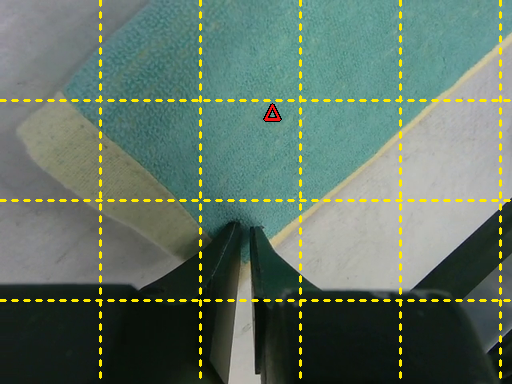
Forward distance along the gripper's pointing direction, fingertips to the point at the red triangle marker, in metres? 0.027
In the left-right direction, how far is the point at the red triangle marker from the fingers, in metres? right: 0.012
